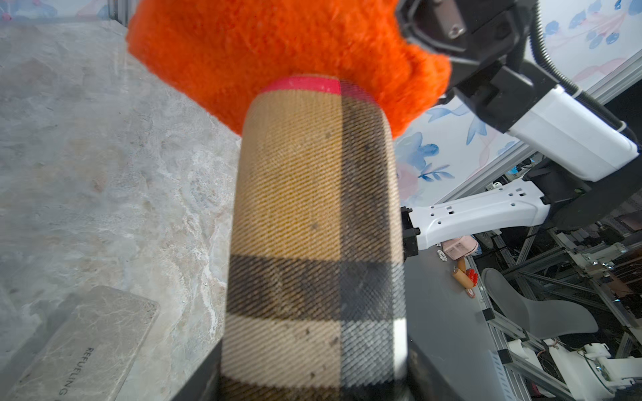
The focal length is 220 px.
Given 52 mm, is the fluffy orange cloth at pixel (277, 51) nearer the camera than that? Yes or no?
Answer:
No
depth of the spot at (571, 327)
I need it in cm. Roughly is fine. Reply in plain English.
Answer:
Looking through the camera, the spot at (571, 327) is about 107 cm away.
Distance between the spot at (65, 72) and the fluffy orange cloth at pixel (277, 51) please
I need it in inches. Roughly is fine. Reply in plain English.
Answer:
The fluffy orange cloth at pixel (277, 51) lies at a distance from the spot at (65, 72) of about 21 in.
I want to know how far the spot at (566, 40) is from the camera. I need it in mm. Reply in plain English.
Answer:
The z-distance from the camera to the spot at (566, 40) is 461 mm.
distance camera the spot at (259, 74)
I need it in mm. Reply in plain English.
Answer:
The spot at (259, 74) appears at a camera distance of 96 mm.
